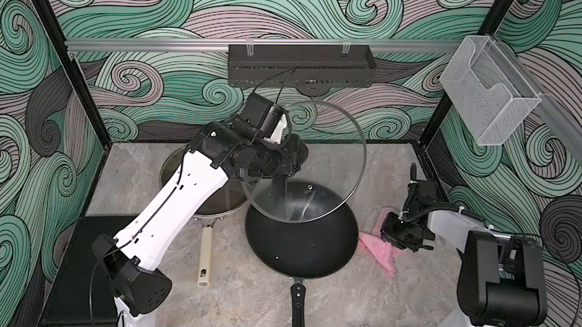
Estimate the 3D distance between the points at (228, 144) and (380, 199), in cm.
74.4
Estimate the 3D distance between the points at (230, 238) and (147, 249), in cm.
54.4
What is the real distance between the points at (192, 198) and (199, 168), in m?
0.045
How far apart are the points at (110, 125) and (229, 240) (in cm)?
63.2
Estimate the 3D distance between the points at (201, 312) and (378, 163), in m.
0.763
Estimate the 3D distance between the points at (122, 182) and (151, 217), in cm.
71.1
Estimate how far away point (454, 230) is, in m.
0.596
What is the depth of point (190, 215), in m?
0.503
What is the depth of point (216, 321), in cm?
83.3
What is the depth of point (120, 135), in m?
1.257
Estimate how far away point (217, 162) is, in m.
0.491
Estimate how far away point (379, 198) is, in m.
1.076
